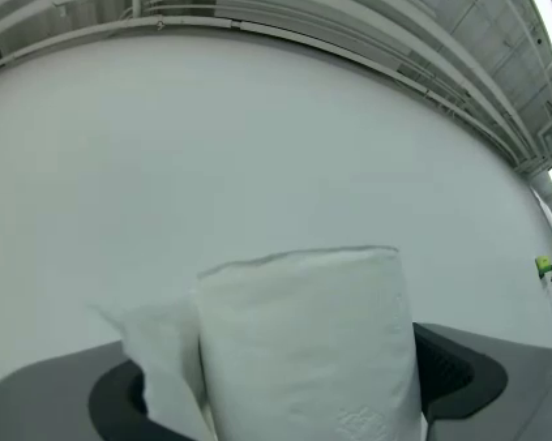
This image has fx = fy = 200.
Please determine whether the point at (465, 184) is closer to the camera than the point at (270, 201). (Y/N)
N.
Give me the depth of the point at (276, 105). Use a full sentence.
The distance from the camera to the point at (276, 105) comes out to 60.4 cm.
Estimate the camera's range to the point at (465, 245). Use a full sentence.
The depth of the point at (465, 245) is 49.6 cm.
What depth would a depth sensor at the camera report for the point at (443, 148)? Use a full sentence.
The point at (443, 148) has a depth from the camera of 84.7 cm.
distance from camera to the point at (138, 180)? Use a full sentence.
In this image, the depth of the point at (138, 180) is roughly 36.9 cm.
